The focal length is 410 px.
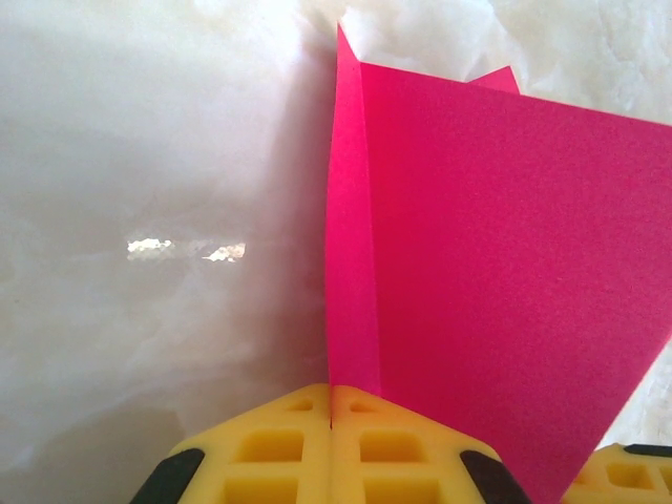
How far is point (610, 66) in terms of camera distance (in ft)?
0.578

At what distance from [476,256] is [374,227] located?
0.087 ft

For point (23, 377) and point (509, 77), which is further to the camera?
point (509, 77)

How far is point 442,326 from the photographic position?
0.105m

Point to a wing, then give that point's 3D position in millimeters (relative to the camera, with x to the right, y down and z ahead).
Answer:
(504, 273), at (43, 4, 102)

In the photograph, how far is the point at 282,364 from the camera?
97 mm

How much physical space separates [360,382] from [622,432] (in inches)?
7.70

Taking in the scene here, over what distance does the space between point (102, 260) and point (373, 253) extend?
61 mm

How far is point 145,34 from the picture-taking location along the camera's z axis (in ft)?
0.246

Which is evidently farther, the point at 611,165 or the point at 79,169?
the point at 611,165

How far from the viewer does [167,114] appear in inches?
3.09

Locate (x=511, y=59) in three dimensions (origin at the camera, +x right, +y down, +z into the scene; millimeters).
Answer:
(61, -66, 137)

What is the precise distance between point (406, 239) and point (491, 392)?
0.045 m

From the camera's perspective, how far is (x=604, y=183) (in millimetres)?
98

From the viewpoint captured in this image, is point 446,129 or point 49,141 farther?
point 446,129

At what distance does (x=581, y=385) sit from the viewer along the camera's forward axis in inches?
4.09

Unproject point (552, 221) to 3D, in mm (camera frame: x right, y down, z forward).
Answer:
(54, -8, 100)

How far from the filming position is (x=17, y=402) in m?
0.069
